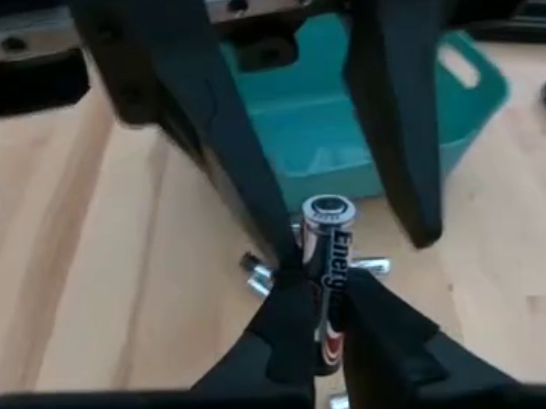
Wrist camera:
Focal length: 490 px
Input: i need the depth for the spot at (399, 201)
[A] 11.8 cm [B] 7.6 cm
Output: A
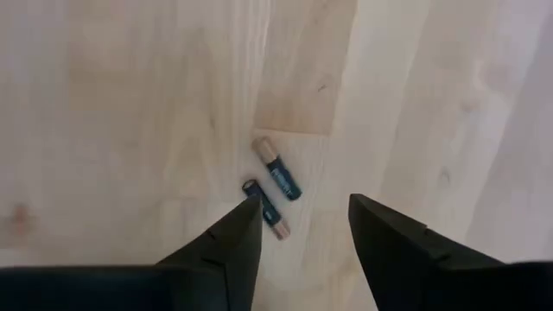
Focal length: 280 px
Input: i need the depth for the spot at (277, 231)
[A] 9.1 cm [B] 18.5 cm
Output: B
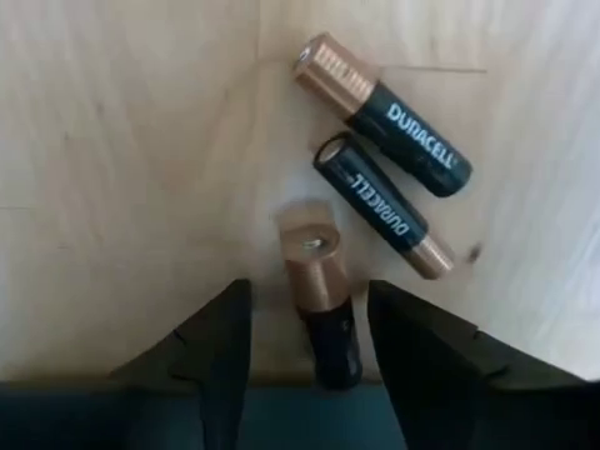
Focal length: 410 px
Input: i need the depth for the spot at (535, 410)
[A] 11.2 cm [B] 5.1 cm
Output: B
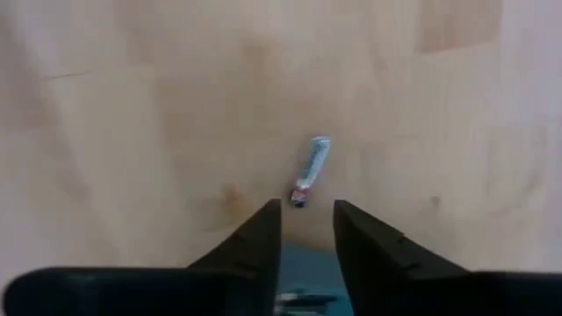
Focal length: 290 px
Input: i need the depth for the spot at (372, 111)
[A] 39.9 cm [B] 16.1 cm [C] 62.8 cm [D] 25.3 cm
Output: B
